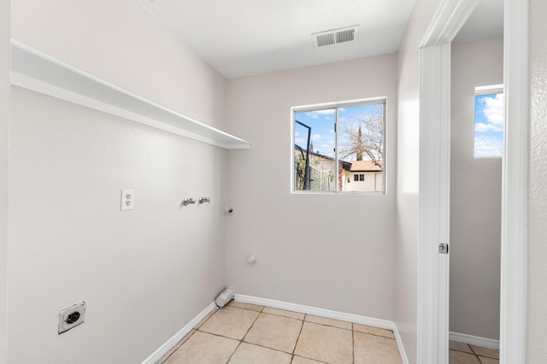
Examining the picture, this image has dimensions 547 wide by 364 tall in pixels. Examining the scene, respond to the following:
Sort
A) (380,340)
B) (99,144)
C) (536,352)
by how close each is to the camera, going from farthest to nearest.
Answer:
(380,340)
(99,144)
(536,352)

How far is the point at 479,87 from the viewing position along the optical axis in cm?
184

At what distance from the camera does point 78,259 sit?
1203 mm

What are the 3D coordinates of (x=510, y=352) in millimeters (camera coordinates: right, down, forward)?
(551, 396, 531)

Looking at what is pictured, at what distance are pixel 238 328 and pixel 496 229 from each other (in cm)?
229

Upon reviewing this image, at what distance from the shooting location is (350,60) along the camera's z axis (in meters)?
2.17

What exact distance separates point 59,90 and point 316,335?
7.87 feet

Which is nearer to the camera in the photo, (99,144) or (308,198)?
(99,144)

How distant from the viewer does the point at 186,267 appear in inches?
77.8

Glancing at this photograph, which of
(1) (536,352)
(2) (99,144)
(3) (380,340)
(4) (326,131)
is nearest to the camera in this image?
(1) (536,352)

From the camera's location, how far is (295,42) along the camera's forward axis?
1.93m

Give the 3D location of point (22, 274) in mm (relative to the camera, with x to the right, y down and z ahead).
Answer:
(-1099, 406, 1002)

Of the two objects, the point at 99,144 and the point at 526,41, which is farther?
the point at 99,144

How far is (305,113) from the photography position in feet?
7.97

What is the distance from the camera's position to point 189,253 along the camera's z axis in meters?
2.01

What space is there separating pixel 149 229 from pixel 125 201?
284 mm

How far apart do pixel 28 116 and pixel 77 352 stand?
120cm

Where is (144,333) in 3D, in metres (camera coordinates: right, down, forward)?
(-0.89, 1.05, 1.58)

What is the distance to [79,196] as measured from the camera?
1200 mm

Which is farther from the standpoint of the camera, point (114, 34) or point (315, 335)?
point (315, 335)

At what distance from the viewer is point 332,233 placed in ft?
7.27

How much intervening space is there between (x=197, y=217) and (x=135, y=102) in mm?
1113

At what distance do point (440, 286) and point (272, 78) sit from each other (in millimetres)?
2251
